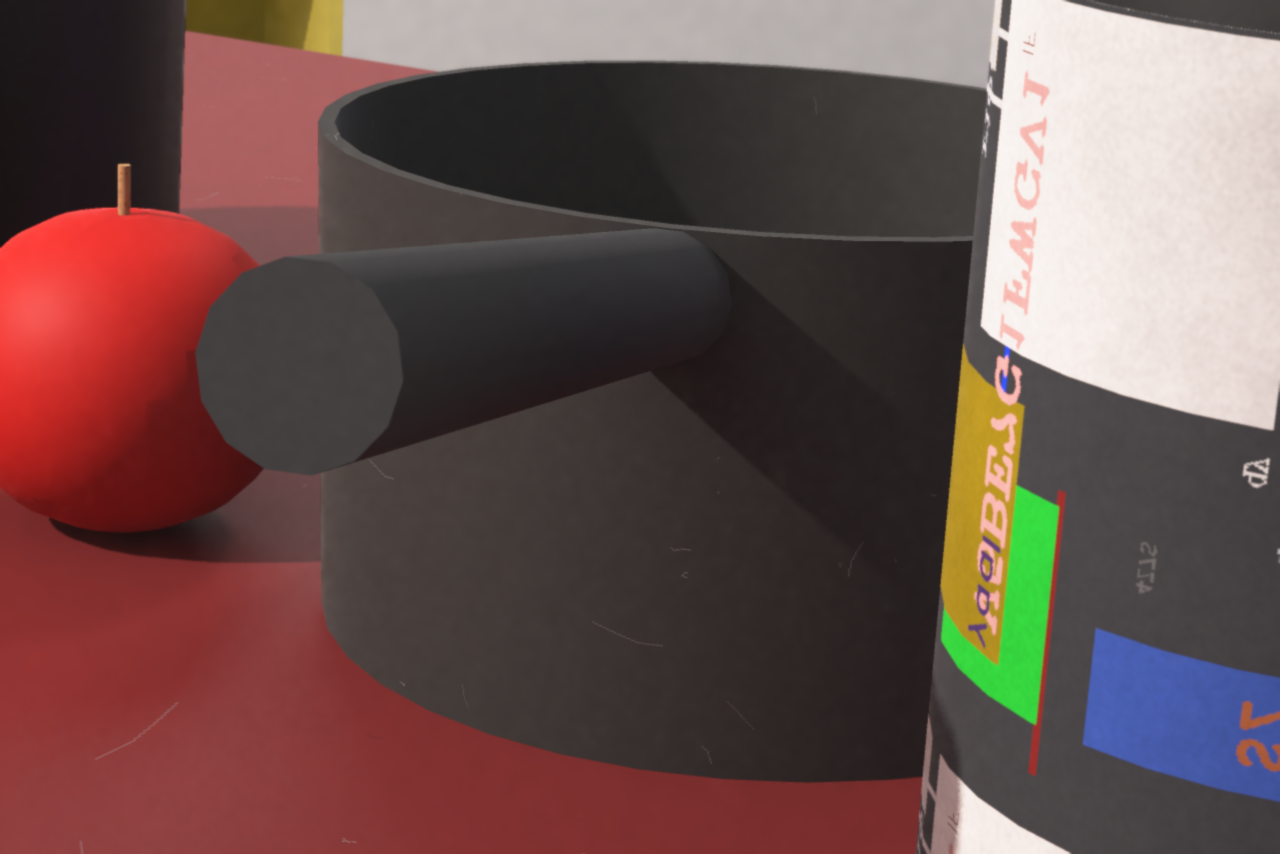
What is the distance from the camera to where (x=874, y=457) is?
438mm

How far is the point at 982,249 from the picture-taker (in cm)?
28.6

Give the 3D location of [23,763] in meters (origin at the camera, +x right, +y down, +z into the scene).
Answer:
(-0.102, 0.056, 0.446)

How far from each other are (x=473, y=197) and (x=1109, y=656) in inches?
7.74

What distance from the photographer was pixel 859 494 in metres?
0.44

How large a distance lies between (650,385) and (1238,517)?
187 millimetres

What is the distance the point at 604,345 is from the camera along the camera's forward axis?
0.35m

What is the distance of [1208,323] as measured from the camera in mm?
256

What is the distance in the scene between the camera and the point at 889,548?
0.44 metres

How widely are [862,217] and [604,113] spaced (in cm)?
6.1

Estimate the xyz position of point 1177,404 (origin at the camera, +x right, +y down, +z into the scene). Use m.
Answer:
(0.052, -0.002, 0.260)

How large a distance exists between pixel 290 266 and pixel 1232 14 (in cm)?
9.4

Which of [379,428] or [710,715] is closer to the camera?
[379,428]

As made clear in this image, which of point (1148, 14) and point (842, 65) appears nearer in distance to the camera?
point (1148, 14)

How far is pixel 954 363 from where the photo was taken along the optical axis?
0.44 meters

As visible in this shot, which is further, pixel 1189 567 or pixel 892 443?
pixel 892 443

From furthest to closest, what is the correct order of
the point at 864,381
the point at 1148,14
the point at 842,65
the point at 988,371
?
1. the point at 842,65
2. the point at 864,381
3. the point at 988,371
4. the point at 1148,14

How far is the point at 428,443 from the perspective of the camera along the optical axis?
46.1cm

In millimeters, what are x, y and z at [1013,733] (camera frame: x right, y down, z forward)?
(39, 32, 283)

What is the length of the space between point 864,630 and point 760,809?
0.113ft

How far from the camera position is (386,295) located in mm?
268

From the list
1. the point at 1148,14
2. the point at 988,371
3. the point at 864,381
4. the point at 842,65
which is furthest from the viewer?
the point at 842,65

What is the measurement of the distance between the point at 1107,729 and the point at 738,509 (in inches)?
6.75
